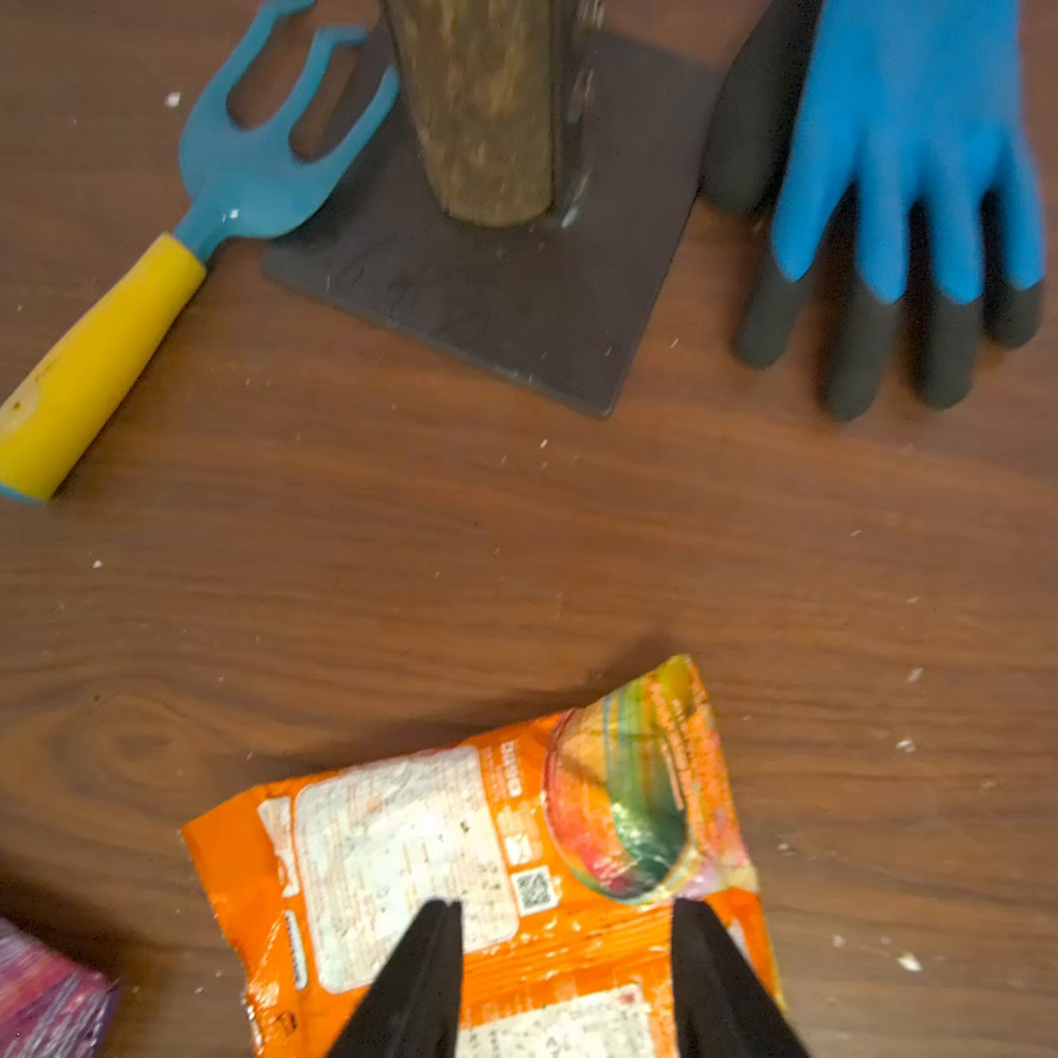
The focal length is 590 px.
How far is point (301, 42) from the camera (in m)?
0.242
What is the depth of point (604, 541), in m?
0.217
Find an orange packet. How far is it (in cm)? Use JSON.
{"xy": [570, 821], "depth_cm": 18.5}
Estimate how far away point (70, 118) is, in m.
0.239
